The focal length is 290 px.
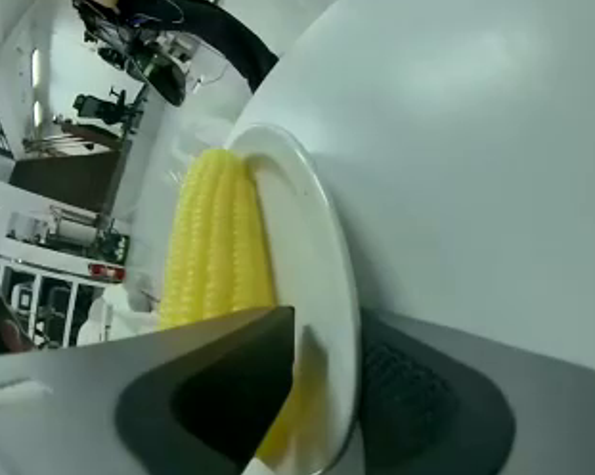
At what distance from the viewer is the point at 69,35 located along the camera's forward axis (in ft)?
10.111

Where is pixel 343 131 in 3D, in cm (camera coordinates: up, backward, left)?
(5.1, -13.2, -2.2)

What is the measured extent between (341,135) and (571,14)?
0.110 metres

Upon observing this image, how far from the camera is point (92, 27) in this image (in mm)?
1007

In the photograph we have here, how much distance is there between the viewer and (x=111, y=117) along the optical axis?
386.5 cm

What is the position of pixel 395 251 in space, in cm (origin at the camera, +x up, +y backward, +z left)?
(-0.6, -10.5, -3.6)

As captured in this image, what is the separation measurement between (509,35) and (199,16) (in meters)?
1.514

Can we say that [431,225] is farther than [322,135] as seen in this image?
No

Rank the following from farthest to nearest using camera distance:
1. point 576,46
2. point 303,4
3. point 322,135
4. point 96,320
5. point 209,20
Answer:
point 96,320, point 303,4, point 209,20, point 322,135, point 576,46

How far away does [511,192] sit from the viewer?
7.5 cm

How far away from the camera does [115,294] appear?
2225mm

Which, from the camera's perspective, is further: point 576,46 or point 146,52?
point 146,52

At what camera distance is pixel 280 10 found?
1.701 m

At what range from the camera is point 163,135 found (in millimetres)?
3318

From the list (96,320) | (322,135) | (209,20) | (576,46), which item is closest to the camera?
(576,46)

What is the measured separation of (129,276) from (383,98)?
12.179ft

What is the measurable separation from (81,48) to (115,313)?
4.291 metres

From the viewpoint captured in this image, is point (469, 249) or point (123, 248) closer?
point (469, 249)

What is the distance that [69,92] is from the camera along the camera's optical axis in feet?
12.016

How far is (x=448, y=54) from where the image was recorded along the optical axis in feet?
0.306

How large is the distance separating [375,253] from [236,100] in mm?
2059

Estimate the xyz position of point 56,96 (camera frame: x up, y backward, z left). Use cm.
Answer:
(203.0, -363.3, 401.1)

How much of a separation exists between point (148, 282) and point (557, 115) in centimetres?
291.1
